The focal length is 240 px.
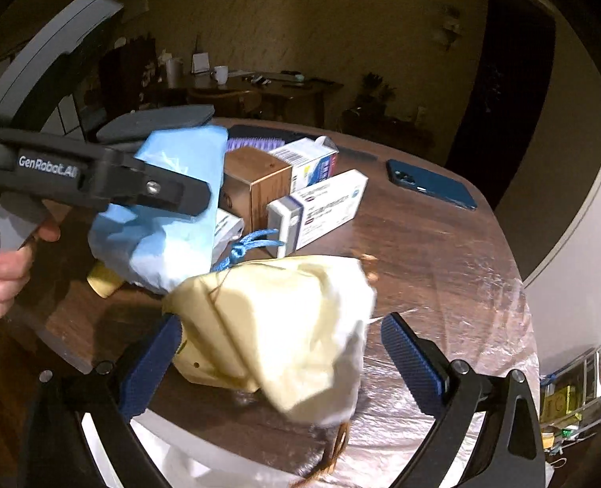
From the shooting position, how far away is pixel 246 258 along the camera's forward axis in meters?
0.188

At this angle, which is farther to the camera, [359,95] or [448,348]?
[359,95]

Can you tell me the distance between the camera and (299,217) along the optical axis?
0.558 ft

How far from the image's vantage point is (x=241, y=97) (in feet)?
3.034

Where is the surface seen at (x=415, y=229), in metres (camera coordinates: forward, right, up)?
(0.237, 0.121, 0.016)

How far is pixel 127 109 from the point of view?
6.582ft

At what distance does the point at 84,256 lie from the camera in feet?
0.539

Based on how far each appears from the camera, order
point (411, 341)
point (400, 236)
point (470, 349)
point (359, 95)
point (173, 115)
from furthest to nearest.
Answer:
point (359, 95), point (173, 115), point (400, 236), point (470, 349), point (411, 341)

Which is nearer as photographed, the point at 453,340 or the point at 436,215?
the point at 453,340

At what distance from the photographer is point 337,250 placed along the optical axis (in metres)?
0.205

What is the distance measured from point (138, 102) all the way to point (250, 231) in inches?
114.17

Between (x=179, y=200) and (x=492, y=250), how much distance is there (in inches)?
12.77

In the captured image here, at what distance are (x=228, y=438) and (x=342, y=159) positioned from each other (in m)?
0.329

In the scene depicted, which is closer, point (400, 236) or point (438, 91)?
point (400, 236)

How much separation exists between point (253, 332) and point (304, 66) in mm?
1885

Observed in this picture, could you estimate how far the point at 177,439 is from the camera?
3.64 inches

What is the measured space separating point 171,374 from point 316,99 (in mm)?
1839

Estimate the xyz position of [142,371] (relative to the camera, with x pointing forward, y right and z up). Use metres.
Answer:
(0.063, -0.054, -0.044)

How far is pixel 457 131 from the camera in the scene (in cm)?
127.5

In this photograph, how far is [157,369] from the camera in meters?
0.073

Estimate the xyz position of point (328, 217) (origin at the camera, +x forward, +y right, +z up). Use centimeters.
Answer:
(19.8, 2.2, 2.2)

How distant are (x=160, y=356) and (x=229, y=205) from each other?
5.26 inches

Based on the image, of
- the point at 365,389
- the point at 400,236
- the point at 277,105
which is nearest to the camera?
the point at 365,389
